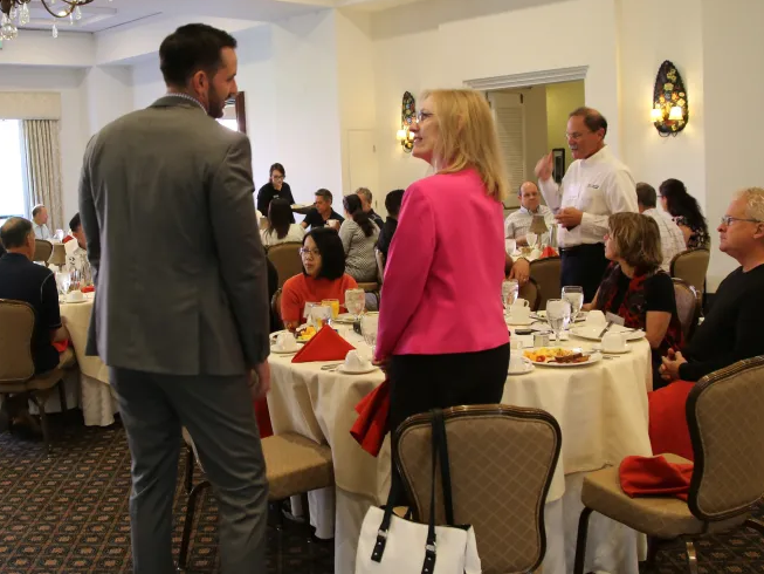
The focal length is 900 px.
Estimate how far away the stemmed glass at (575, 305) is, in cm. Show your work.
Edge pixels: (571, 286), (571, 322)
True size ≈ 16.2 cm
Apparent size = 322 − 286 = 36 px
Distance from the camera = focal length × true size ÷ apparent size = 900 × 16.2 ÷ 36 = 405.0 cm
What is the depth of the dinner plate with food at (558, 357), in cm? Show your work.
Edge pixels: (523, 357), (601, 357)
True size ≈ 29.6 cm
Apparent size = 601 − 523 = 78 px
Distance from the camera = focal length × true size ÷ apparent size = 900 × 29.6 ÷ 78 = 341.5 cm
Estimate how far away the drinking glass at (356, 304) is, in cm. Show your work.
Edge pixels: (356, 288), (356, 317)
True size ≈ 13.9 cm
Apparent size = 317 − 288 = 29 px
Distance from the camera = focal length × true size ÷ apparent size = 900 × 13.9 ÷ 29 = 431.4 cm
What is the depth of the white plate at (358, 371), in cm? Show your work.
Edge pixels: (336, 368), (379, 370)
True size ≈ 15.8 cm
Apparent size = √((379 − 336)² + (370 − 368)²) = 43 px
Distance from the camera = focal length × true size ÷ apparent size = 900 × 15.8 ÷ 43 = 330.7 cm
